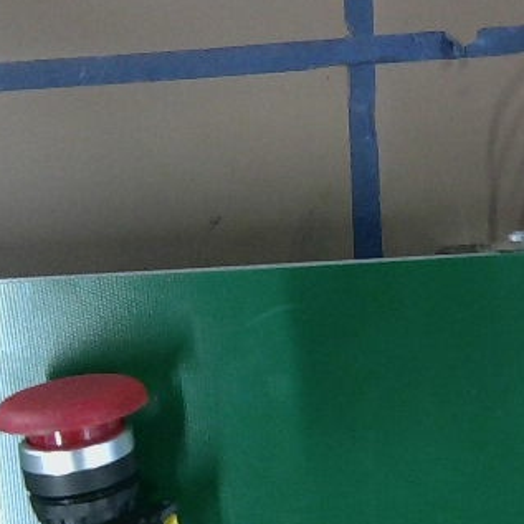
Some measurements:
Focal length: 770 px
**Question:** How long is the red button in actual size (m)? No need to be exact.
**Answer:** 0.04 m

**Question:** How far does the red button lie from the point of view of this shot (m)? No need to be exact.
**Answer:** 0.20 m

